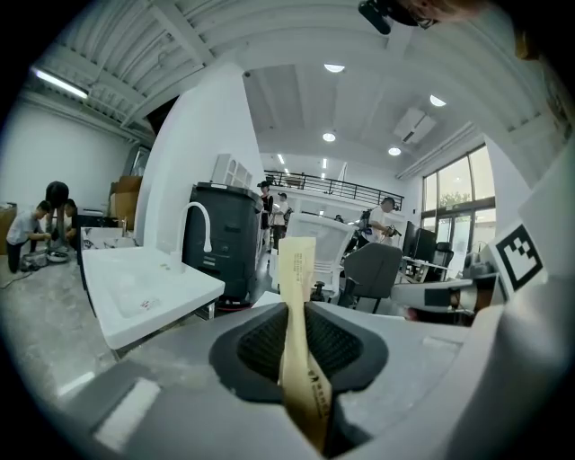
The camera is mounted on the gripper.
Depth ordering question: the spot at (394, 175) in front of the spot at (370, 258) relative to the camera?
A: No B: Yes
A

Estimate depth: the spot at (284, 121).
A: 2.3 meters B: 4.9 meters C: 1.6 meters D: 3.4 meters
B

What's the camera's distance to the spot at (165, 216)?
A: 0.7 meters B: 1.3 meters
A

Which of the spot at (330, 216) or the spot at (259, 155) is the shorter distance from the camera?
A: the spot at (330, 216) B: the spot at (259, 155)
B

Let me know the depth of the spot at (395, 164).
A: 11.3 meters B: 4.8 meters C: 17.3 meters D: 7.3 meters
B

